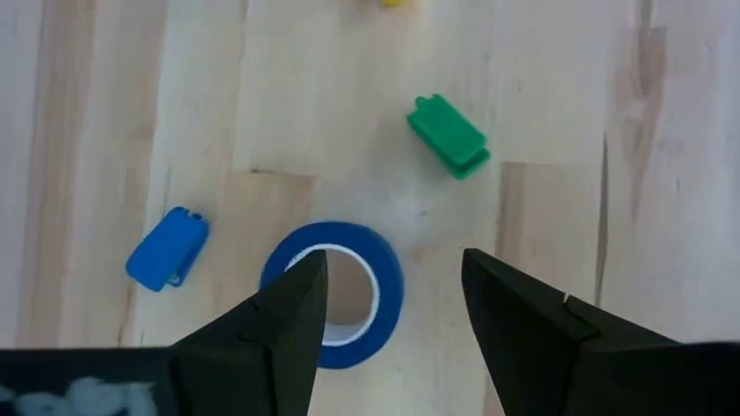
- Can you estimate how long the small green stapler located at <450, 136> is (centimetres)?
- Probably 4.2 centimetres.
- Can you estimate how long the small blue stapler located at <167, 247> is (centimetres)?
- Probably 4.0 centimetres.
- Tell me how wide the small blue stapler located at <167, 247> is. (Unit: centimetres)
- Maybe 2.5 centimetres.
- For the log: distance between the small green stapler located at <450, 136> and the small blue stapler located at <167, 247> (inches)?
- ~5.5 inches
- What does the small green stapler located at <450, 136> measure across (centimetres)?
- About 1.9 centimetres, judging by the image.
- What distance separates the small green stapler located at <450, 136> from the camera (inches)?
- The camera is 6.3 inches from the small green stapler located at <450, 136>.
